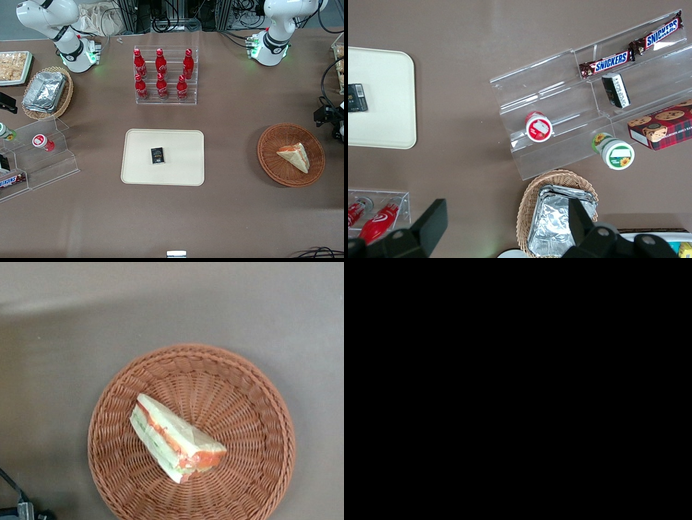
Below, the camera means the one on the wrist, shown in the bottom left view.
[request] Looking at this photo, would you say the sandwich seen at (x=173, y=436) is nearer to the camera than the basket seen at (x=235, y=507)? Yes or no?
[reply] yes
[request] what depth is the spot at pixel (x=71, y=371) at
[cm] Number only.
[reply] 57.9
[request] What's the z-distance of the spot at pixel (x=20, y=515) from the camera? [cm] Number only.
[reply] 52.0
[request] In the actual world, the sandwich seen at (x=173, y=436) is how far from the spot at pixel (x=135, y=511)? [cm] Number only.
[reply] 15.5
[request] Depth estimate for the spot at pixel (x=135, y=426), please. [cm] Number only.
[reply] 52.2
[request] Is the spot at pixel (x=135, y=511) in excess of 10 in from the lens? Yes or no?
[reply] yes
